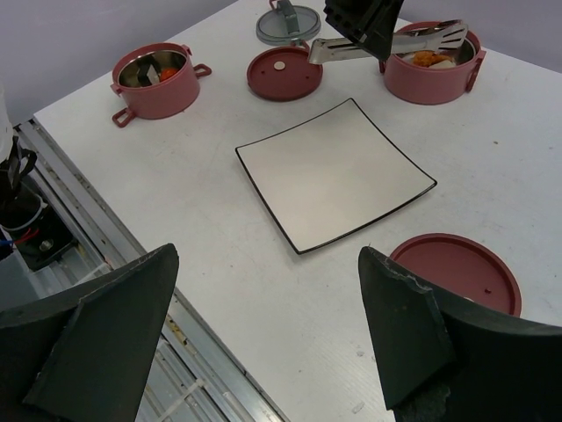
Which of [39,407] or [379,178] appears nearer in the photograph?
[39,407]

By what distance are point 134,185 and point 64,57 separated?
401 millimetres

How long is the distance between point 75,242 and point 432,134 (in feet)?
1.865

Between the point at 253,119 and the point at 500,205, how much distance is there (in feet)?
1.334

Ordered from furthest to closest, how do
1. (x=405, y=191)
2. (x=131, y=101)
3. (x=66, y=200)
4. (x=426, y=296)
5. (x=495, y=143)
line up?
(x=131, y=101), (x=66, y=200), (x=495, y=143), (x=405, y=191), (x=426, y=296)

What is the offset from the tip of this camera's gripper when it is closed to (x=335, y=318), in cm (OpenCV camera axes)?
(6.9, 10.2, 24.8)

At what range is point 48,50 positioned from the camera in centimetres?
69.4

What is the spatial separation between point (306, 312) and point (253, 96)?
1.382 ft

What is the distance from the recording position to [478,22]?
2.111ft

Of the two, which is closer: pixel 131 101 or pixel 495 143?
pixel 495 143

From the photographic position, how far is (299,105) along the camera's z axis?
2.014ft

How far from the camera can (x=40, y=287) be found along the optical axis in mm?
465

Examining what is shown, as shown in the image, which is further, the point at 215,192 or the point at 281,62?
the point at 281,62

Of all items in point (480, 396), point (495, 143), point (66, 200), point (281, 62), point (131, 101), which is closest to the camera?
point (480, 396)

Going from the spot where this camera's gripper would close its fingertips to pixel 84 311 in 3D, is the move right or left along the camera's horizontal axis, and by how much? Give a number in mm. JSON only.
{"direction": "left", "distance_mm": 40}

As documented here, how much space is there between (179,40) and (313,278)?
0.668 meters

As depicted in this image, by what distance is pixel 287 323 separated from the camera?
401 mm

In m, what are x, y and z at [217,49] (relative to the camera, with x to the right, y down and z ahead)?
(-0.140, -0.365, 0.750)

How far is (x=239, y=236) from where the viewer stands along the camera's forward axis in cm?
47.4

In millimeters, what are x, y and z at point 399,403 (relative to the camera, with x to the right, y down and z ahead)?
(34, 55, 99)

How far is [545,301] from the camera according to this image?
14.99 inches

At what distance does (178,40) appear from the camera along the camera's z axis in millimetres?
790

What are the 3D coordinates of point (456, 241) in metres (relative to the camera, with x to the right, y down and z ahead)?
(0.217, 0.031, 0.423)

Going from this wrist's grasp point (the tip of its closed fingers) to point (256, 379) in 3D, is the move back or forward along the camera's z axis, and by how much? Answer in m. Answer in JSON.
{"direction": "forward", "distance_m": 0.221}

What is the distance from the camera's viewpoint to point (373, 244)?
0.444 metres

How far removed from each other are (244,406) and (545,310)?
345 mm

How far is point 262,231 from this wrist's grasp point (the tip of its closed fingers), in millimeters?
326
